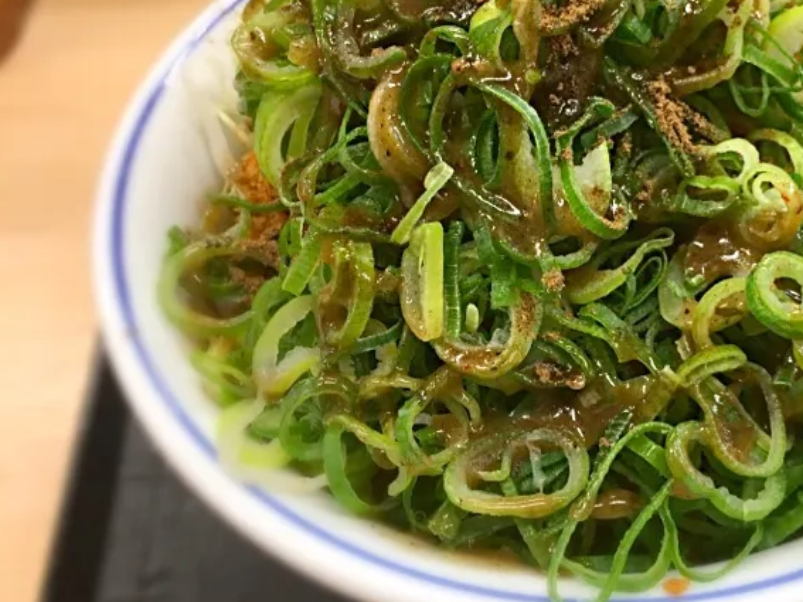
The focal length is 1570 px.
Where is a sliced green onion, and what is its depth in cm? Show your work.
Position in the image: (504, 463)
Edge pixels: (442, 485), (588, 465)
Apparent size = √((588 - 442)² + (485 - 465)²) = 147 px
Actual size ≈ 2.3 cm
Distance = focal length · actual size / apparent size = 1570 · 2.3 / 147 = 24.6 cm
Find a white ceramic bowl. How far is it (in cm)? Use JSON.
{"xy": [517, 597], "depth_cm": 24.0}
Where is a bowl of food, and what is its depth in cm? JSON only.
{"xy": [611, 227], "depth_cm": 25.1}
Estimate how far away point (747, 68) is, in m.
0.271
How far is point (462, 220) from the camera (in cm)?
26.0
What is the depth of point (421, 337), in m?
0.252
